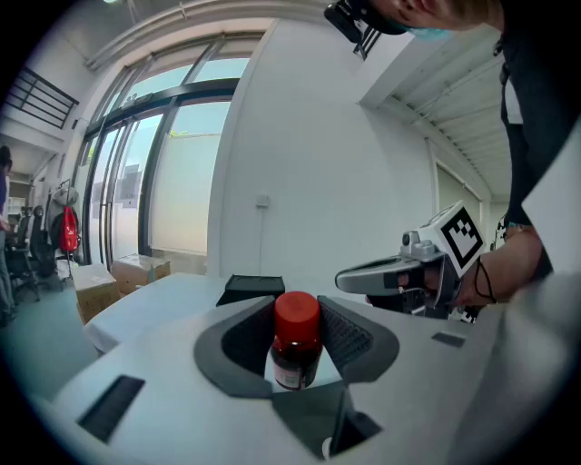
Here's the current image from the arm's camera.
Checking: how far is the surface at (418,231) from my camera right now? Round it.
The camera is 6in from the surface at (418,231).
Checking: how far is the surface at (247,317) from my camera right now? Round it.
The camera is 3in from the surface at (247,317).
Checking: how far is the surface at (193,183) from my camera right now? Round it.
The camera is 46in from the surface at (193,183).
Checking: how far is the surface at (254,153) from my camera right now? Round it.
The camera is 36in from the surface at (254,153).
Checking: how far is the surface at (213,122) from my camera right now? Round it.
The camera is 46in from the surface at (213,122).
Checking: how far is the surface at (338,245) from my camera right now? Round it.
The camera is 41in from the surface at (338,245).
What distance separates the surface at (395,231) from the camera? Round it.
Its depth is about 45in.
